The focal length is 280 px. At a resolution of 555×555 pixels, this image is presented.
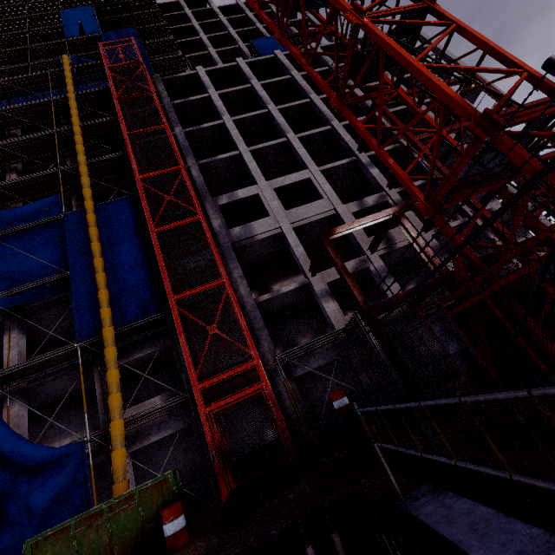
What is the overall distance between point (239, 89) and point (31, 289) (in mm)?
22760

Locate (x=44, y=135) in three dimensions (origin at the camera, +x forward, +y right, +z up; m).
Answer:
(19.16, -16.07, 9.79)

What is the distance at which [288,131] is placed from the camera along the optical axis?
22.1 metres

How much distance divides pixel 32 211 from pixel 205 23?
131 feet

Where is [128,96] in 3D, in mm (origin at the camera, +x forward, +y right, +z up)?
(19109, -10241, 12451)

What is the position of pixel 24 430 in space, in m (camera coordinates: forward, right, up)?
(12.77, -11.64, -7.05)

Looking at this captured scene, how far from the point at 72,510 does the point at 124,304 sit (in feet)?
25.4

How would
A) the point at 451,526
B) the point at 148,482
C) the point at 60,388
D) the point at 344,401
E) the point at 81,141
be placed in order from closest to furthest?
the point at 451,526 → the point at 148,482 → the point at 344,401 → the point at 60,388 → the point at 81,141

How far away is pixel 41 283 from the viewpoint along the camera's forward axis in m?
13.9

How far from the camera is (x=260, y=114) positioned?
2373 centimetres

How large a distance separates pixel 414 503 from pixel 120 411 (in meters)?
10.4

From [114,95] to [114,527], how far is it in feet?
76.9

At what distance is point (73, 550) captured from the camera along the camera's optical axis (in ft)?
23.7

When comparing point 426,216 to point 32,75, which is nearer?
point 426,216

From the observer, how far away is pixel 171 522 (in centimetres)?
732

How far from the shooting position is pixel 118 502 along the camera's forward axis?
791cm

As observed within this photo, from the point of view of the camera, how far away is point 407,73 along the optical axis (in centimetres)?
3098

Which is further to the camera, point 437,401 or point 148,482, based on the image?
point 148,482

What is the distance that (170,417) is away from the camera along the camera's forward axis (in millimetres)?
12883

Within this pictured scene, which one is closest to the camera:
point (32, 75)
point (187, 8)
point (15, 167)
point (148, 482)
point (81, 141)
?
point (148, 482)

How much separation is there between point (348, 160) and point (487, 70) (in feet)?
49.7

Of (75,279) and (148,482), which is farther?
(75,279)

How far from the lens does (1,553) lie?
9156mm
